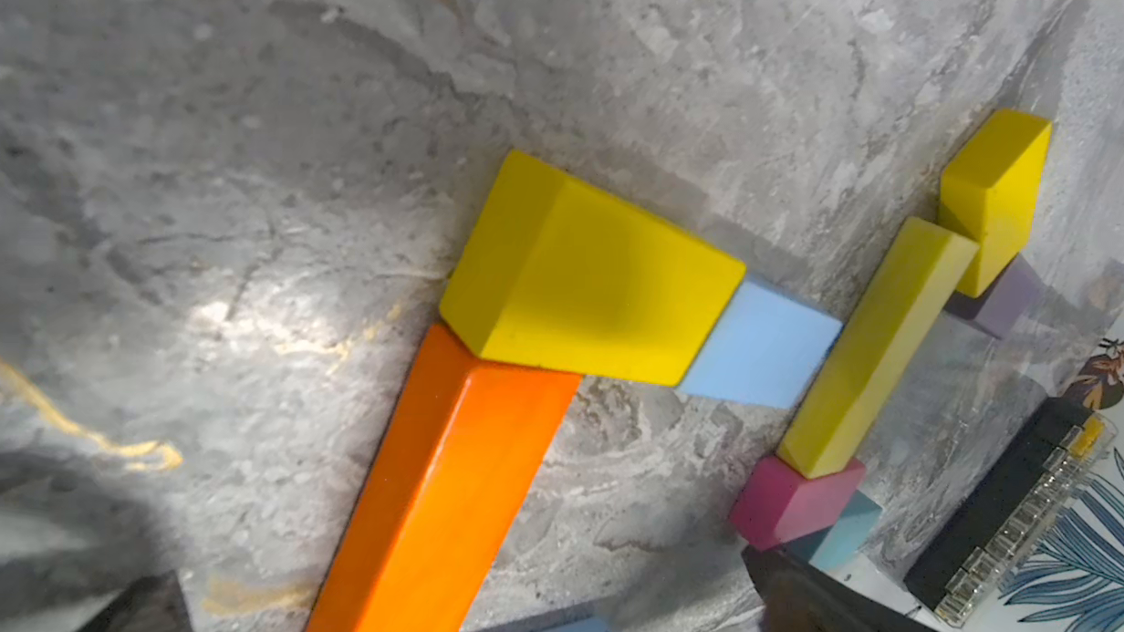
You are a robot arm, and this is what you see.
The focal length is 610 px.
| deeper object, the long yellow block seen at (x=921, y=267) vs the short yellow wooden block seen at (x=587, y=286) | long yellow block |
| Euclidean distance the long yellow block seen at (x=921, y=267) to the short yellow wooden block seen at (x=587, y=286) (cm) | 15 |
